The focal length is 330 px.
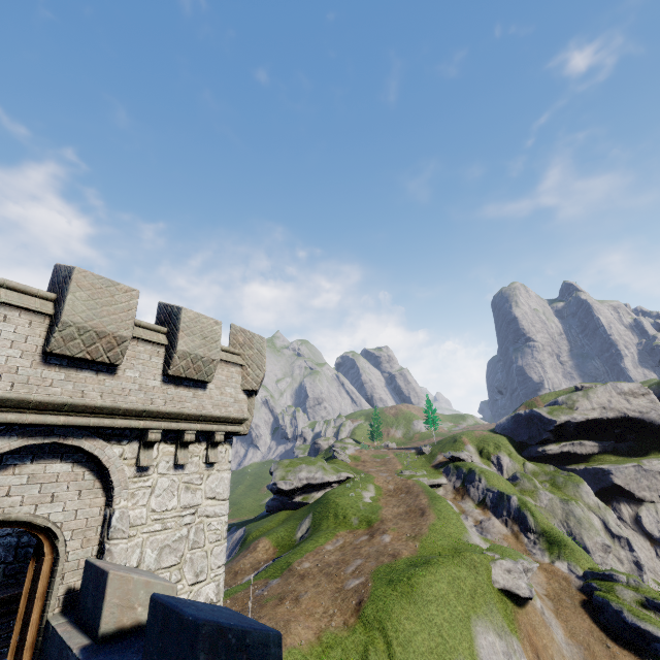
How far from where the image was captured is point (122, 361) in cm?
738

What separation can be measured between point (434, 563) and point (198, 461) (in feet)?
87.9

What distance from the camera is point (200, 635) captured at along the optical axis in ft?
12.0

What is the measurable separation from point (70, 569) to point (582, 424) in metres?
72.0

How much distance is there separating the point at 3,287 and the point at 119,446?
13.1ft

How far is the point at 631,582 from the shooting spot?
28094 mm

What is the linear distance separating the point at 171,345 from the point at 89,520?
4.10m

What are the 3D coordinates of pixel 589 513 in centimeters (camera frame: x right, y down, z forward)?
(3608, 2546, 4591)

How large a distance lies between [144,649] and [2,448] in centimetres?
437

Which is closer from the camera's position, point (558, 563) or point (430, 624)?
point (430, 624)

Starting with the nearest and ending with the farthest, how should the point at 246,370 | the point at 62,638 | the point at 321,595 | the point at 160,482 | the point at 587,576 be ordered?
1. the point at 62,638
2. the point at 160,482
3. the point at 246,370
4. the point at 321,595
5. the point at 587,576

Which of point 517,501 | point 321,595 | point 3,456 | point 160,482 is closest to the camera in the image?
point 3,456

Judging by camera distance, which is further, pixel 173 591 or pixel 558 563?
pixel 558 563

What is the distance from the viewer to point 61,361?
6.65 metres

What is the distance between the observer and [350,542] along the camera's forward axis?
34969 millimetres

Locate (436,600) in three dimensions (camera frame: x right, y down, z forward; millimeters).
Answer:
(7995, 20277, 24719)

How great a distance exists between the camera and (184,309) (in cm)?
880

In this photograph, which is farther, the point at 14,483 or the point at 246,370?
the point at 246,370

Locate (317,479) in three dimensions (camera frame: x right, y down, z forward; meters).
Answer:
(-2.03, 23.52, 52.09)

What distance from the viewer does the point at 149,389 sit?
8.05 metres

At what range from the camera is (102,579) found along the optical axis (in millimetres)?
5617

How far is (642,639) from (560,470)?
3259cm

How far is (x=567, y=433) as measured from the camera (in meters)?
58.4
